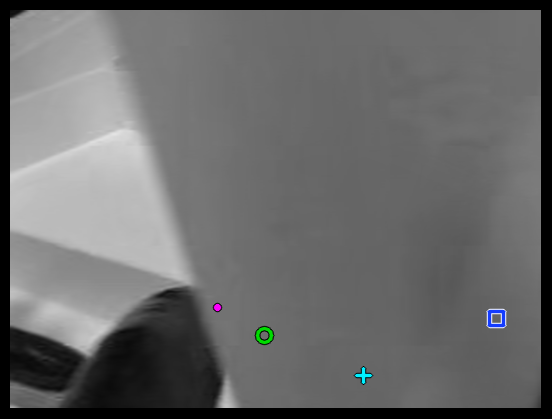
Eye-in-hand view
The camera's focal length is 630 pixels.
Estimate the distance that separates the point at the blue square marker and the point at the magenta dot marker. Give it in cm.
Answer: 2.8 centimetres.
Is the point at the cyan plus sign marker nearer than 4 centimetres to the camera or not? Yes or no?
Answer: No.
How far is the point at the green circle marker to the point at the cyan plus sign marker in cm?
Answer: 1.0 centimetres.
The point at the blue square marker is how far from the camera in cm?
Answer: 6.1 centimetres.
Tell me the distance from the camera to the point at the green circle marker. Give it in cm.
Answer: 6.2 centimetres.
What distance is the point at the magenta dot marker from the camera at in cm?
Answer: 6.4 centimetres.
